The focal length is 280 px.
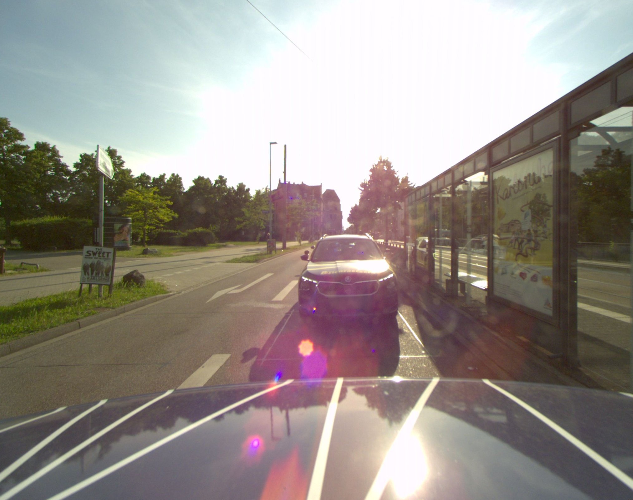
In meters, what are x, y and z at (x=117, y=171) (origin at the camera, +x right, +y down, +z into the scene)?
(-27.26, -10.97, 41.55)

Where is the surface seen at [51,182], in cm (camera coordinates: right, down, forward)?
(-3148, -820, 3674)

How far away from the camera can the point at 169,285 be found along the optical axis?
9814 millimetres

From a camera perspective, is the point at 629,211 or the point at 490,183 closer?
the point at 490,183

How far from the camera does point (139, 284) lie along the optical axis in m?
8.36

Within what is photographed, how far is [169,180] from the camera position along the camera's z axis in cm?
5465

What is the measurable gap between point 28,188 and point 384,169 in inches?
1554

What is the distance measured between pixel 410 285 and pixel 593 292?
18.5ft

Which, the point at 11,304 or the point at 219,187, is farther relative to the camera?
the point at 219,187

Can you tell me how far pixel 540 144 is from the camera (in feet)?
8.90

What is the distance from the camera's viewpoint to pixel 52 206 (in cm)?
3724

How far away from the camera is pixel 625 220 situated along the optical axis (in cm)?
1952

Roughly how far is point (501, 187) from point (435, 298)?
3388mm

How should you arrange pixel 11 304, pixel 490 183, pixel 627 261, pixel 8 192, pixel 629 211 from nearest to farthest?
1. pixel 490 183
2. pixel 11 304
3. pixel 627 261
4. pixel 629 211
5. pixel 8 192

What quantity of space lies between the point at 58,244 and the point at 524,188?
31.0 meters

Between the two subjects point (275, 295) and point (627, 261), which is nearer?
point (275, 295)

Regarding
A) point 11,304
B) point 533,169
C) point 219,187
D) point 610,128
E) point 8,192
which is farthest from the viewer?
point 219,187

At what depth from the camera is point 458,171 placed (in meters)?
4.73

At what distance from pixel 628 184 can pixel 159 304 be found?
30612mm

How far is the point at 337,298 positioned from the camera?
4.38 meters

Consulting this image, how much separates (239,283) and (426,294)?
21.6ft

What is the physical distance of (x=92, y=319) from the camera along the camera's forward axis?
6032mm

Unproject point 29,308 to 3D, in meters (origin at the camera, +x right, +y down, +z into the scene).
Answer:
(-5.93, 1.19, 6.56)
